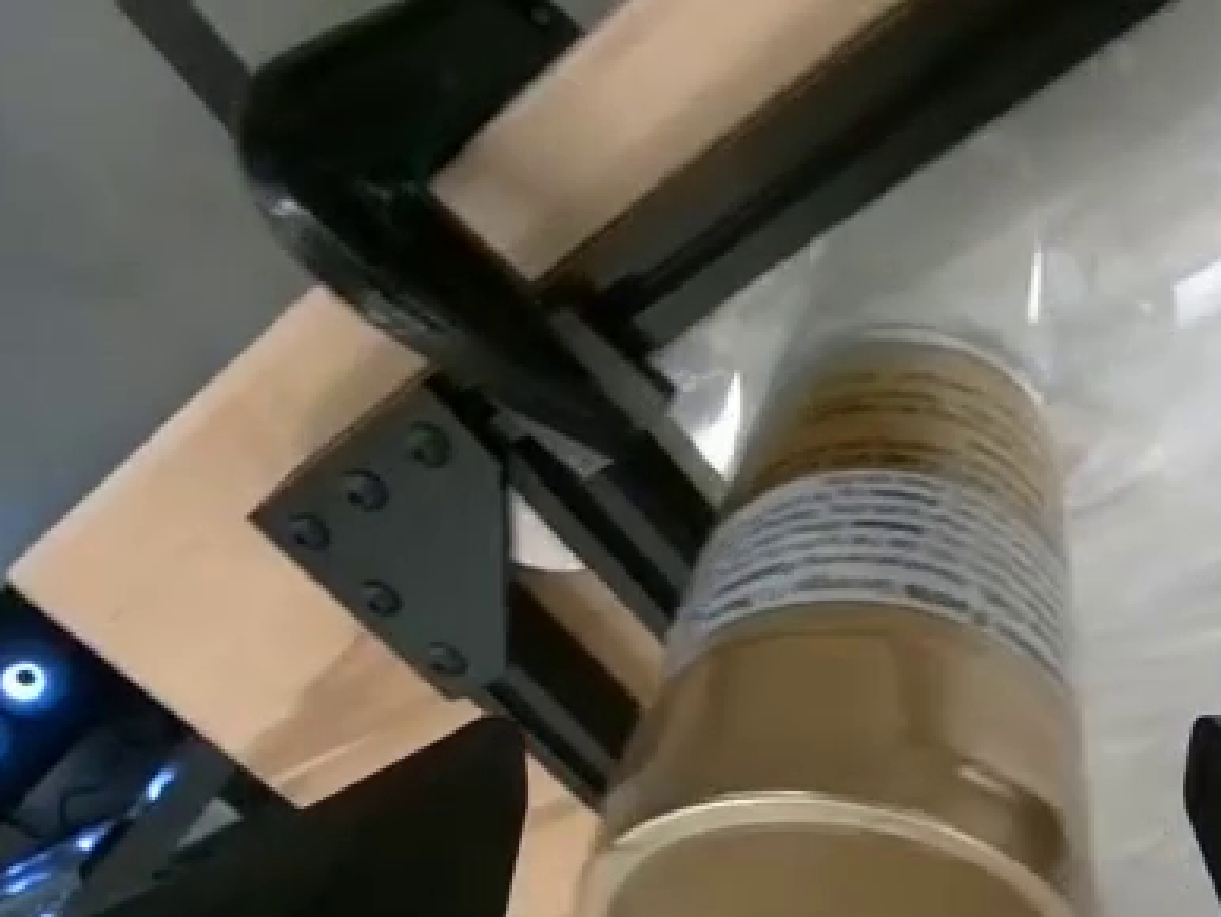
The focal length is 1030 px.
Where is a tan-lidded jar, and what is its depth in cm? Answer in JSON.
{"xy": [833, 905], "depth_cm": 10.9}
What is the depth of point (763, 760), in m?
0.102
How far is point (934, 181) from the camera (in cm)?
16.8
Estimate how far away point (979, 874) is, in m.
0.100
